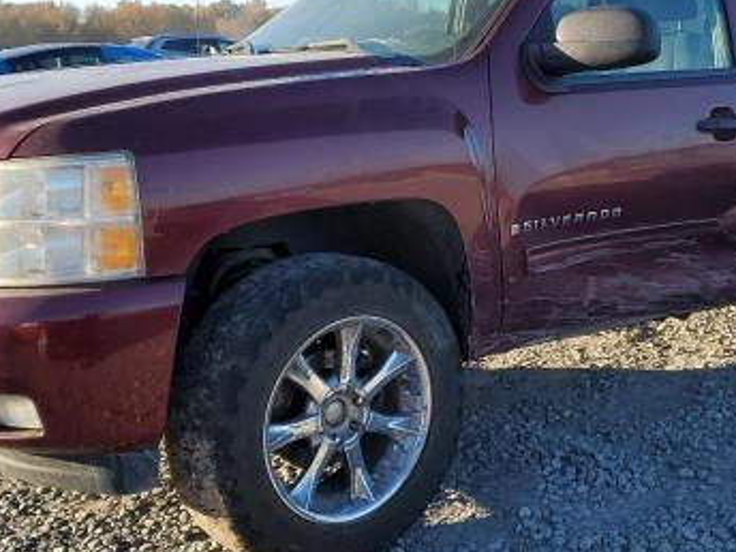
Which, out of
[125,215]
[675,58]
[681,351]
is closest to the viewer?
[125,215]

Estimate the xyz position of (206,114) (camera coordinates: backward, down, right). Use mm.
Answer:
(-2826, -428, -422)

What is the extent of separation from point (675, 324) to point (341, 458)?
285cm

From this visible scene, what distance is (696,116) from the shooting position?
3658mm

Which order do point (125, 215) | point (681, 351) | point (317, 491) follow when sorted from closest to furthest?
point (125, 215), point (317, 491), point (681, 351)

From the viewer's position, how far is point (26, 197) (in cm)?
271

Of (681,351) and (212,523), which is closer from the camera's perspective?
(212,523)

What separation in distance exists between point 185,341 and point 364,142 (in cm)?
75

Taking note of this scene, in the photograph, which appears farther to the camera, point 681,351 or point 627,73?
point 681,351

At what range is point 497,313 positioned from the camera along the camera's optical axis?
134 inches

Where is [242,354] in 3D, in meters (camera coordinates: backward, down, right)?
(-2.84, 0.21, -0.33)

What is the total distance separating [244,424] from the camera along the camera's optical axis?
286cm

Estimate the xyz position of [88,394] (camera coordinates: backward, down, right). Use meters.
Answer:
(-2.71, 0.29, -0.69)

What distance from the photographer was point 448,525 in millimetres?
3344

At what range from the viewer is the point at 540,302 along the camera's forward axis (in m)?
3.49

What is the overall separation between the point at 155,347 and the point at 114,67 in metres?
1.19

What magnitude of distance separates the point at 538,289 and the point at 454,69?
79 cm

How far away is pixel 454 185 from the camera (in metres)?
3.17

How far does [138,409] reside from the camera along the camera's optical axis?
9.13 feet

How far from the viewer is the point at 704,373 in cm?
463

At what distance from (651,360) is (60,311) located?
302 cm

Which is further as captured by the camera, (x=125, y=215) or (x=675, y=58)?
(x=675, y=58)

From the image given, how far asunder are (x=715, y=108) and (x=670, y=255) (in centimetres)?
57
